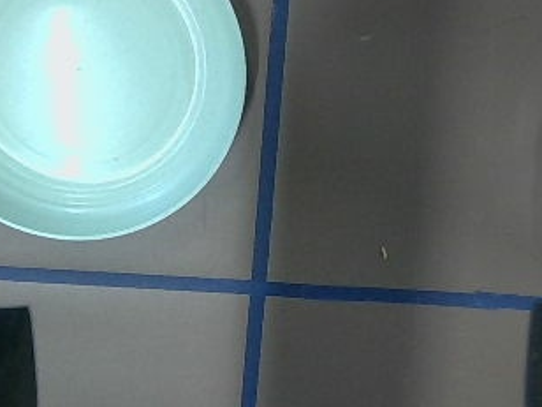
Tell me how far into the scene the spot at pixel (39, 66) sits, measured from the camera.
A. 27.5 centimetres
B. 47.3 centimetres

B

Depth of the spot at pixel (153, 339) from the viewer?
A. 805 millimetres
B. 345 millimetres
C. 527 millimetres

C

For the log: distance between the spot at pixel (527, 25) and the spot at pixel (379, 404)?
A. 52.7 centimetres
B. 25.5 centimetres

B

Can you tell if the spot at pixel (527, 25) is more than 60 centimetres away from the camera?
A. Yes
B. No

B

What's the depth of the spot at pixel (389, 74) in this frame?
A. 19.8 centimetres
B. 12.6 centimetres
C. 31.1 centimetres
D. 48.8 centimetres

D

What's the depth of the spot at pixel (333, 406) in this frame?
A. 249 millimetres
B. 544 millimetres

B

